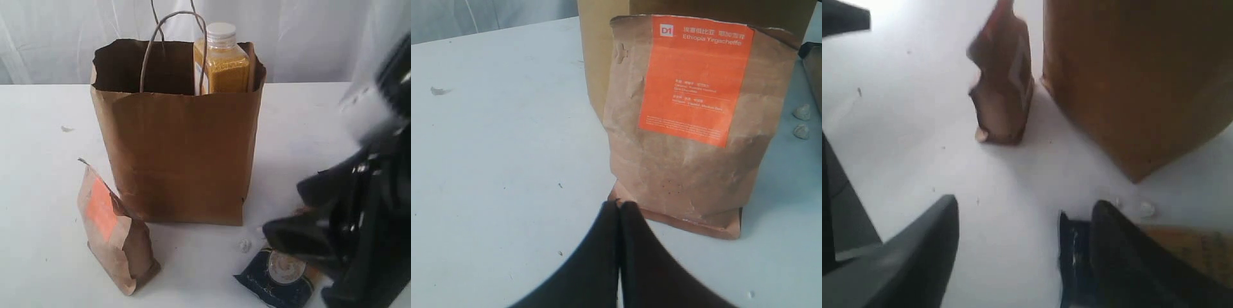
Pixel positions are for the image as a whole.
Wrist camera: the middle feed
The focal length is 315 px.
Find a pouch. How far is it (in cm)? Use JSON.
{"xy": [693, 128], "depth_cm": 24.8}
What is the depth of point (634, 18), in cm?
25.0
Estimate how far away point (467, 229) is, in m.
0.306
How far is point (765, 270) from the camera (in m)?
0.264
